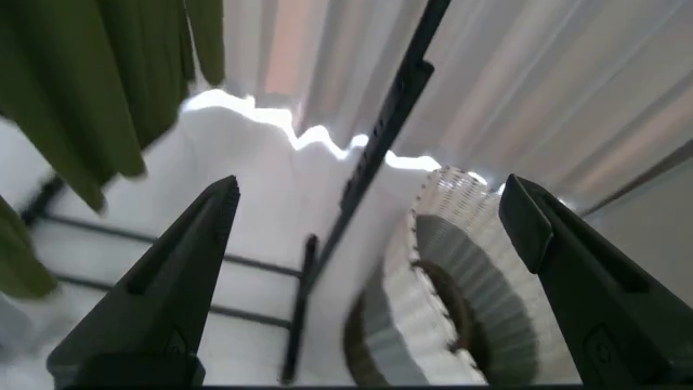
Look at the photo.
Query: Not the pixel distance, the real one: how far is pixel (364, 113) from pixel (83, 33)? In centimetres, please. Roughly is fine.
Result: 92 centimetres or so.
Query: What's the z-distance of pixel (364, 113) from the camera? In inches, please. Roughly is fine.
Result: 48 inches or so.
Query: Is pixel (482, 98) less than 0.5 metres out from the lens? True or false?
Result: False
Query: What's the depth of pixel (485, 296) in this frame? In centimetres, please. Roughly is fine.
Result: It's 85 centimetres away.
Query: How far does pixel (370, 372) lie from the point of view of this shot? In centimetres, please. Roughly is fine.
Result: That's 77 centimetres.
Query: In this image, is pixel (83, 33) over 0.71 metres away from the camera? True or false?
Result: False
